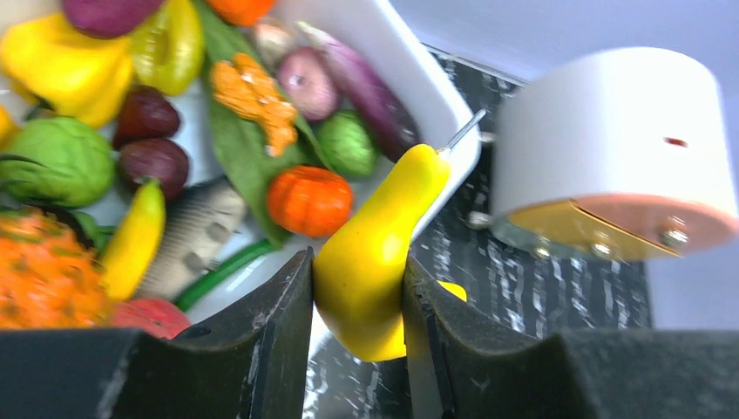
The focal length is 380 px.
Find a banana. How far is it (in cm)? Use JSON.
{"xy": [376, 244], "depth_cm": 11.8}
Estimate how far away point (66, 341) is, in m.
0.033
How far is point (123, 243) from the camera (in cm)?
27.1
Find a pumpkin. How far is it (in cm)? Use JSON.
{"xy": [310, 199], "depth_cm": 31.9}
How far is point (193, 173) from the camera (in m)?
0.351
